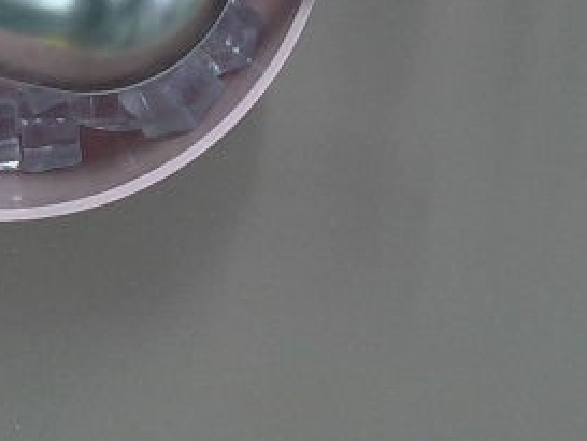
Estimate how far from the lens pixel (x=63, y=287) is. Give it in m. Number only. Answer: 0.376
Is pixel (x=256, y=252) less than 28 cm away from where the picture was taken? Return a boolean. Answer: false
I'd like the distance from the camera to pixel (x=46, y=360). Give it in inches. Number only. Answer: 14.7
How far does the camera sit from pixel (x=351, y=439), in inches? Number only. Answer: 15.7
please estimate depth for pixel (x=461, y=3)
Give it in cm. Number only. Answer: 40.8
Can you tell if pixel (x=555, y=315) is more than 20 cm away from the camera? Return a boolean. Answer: true
